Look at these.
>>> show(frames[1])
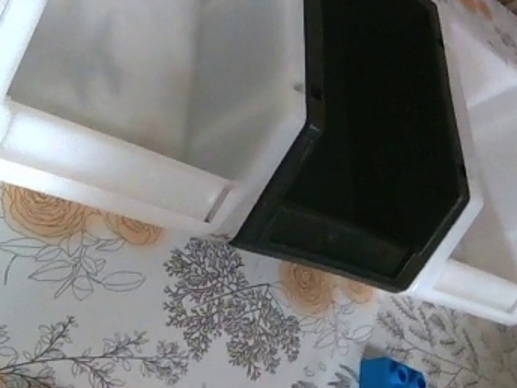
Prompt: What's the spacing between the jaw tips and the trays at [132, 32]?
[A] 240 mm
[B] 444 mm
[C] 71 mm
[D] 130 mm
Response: A

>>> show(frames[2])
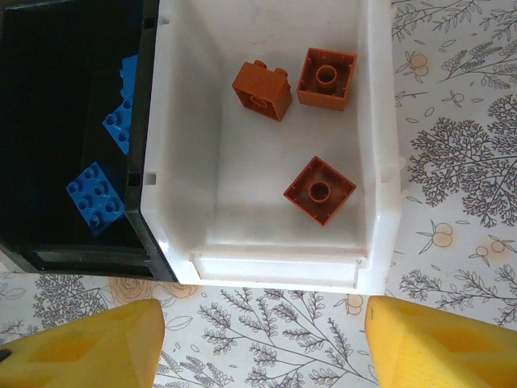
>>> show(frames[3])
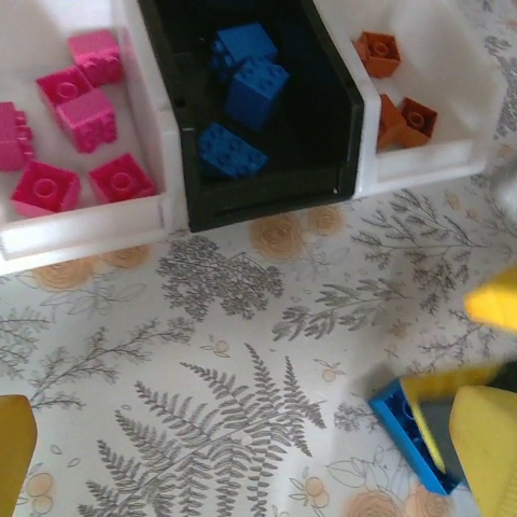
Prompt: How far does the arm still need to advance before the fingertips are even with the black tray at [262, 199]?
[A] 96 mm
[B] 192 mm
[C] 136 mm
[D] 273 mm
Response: B

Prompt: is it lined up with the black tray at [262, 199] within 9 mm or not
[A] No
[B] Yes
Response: A

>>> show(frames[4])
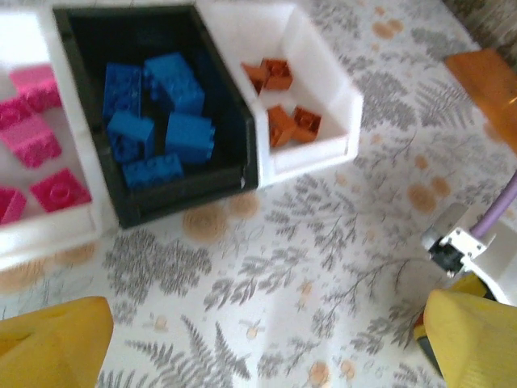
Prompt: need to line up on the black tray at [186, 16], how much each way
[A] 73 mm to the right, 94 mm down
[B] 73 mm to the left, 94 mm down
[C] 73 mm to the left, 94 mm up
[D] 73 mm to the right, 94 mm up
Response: C

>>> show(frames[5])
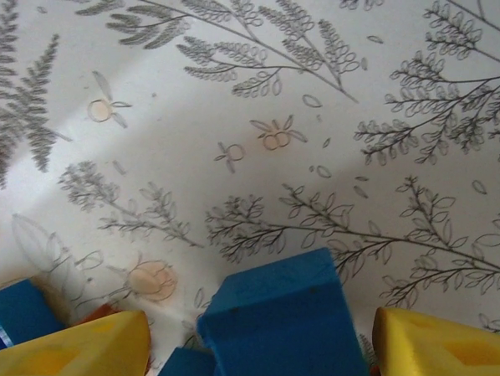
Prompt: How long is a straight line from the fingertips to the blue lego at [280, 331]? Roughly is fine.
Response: 9 mm

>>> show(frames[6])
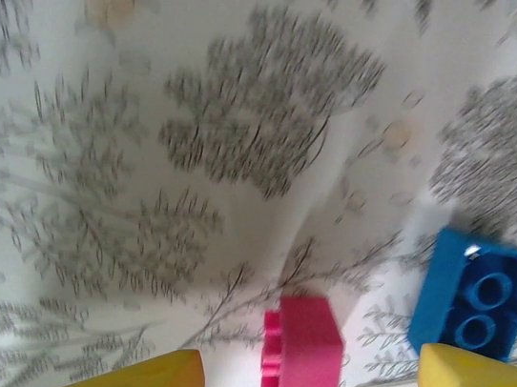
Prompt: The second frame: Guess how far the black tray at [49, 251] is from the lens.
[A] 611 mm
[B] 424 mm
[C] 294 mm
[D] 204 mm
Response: D

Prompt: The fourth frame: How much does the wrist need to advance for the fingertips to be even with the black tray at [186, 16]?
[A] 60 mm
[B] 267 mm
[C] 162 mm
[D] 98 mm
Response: B

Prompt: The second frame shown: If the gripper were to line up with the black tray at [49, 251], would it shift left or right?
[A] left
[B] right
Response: A

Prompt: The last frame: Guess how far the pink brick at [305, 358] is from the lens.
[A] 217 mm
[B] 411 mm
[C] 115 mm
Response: C

